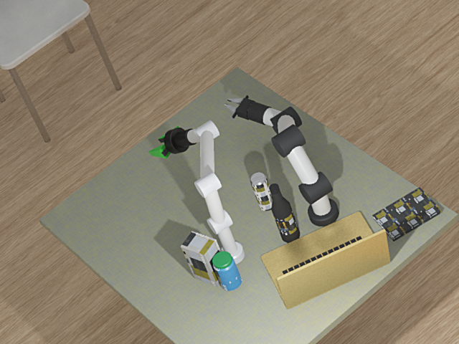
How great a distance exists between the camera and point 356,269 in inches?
166.71

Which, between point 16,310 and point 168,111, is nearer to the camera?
point 16,310

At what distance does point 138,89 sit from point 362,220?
6.272 feet

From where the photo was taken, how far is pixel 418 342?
4863 millimetres

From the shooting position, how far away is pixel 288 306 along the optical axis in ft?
13.962

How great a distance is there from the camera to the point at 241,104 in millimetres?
4710

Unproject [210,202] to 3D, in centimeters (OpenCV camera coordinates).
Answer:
(-5.6, 8.9, 422.1)

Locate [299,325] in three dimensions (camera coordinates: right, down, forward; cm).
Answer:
(20.5, 45.0, 422.6)

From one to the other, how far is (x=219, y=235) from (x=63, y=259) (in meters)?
1.328

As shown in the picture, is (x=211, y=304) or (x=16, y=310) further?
(x=16, y=310)

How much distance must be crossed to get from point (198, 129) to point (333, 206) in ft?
1.595

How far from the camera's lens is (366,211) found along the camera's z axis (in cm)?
445.3

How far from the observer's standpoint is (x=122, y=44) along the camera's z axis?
20.692ft

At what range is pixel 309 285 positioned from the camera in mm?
4197

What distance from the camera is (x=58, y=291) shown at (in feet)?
17.830

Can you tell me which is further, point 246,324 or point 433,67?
point 433,67

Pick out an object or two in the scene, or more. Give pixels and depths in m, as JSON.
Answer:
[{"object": "bottle", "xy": [283, 216], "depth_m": 4.353}, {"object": "laptop", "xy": [328, 266], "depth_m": 4.144}]

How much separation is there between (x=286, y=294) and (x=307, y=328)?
123 mm
